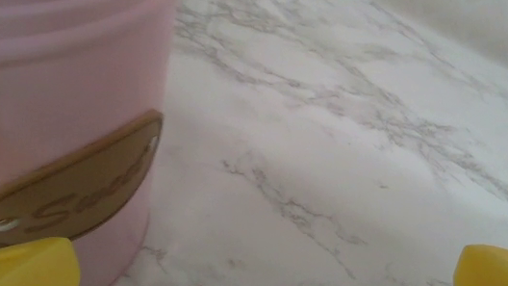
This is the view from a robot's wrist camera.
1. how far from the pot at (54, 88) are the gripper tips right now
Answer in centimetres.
6.2
